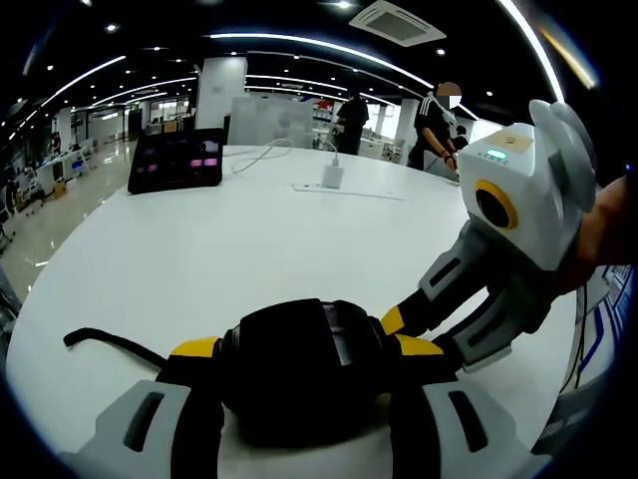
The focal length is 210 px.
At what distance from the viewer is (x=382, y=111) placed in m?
5.33

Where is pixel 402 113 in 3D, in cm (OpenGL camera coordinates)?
(270.3, 392.3, -512.8)

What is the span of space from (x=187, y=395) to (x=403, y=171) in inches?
45.54

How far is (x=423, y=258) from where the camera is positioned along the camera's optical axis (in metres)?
0.29

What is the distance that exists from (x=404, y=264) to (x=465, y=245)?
0.16 metres

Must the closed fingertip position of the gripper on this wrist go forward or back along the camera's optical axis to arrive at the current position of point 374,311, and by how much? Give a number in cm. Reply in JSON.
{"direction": "forward", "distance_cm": 8.2}

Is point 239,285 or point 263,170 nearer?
point 239,285

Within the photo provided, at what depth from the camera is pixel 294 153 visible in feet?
2.79

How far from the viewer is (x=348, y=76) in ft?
14.70

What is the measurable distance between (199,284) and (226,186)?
294mm

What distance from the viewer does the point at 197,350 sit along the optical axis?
0.08m

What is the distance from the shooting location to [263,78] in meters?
4.68

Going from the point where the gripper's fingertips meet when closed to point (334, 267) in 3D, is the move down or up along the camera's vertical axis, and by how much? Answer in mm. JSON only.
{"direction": "up", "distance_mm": 29}

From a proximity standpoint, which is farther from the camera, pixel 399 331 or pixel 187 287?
pixel 187 287

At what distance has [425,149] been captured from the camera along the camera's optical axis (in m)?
1.26

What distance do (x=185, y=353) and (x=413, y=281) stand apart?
0.827 feet

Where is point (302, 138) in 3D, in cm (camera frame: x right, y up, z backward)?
(-5.8, 56.3, -104.4)

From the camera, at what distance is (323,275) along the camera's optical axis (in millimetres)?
233

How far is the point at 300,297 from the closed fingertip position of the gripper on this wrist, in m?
0.09

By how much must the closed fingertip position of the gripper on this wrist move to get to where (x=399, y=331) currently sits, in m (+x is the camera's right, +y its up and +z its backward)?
(0.057, -0.004, -0.014)

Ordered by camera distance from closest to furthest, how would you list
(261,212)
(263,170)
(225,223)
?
1. (225,223)
2. (261,212)
3. (263,170)

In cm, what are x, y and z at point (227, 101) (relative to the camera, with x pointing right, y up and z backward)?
(-196.4, 324.8, -377.7)

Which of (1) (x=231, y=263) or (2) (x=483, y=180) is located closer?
(2) (x=483, y=180)

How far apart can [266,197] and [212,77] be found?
17.159 feet

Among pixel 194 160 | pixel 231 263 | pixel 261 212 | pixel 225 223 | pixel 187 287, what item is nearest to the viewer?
pixel 187 287

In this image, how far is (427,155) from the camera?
48.77 inches

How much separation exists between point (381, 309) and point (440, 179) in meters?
1.33
